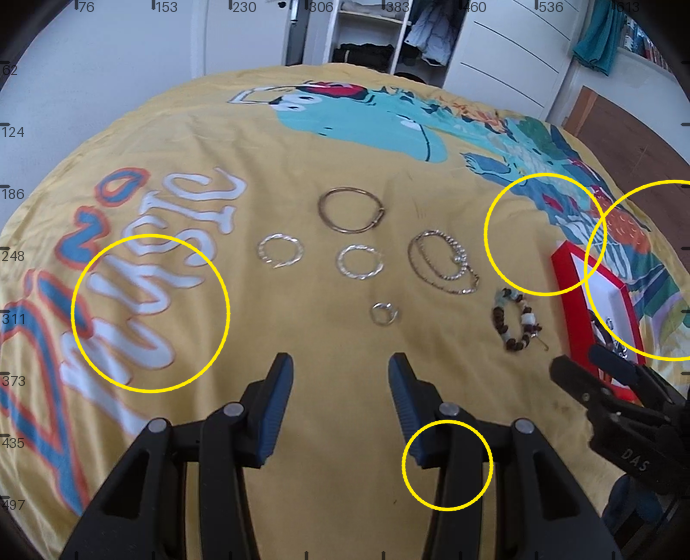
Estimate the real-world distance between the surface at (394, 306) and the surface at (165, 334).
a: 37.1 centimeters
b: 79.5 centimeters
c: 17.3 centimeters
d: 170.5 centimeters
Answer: c
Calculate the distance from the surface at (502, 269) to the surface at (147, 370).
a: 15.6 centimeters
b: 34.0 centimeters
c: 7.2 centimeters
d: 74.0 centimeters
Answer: b
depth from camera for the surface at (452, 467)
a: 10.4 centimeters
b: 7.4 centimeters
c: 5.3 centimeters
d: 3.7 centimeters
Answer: c
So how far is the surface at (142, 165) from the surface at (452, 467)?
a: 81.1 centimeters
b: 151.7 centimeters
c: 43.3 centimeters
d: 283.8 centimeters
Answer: c
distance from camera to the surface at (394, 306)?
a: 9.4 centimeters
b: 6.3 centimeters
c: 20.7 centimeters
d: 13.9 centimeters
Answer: c
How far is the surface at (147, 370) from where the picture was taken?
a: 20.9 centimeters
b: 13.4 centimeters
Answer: b
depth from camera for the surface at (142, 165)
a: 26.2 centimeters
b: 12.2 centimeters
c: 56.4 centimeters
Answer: a
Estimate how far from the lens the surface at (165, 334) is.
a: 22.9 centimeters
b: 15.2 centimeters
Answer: b
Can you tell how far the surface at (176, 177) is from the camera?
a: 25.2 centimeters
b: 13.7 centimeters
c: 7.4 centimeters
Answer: a
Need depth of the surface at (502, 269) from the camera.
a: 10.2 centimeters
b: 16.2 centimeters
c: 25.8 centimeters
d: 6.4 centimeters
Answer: c
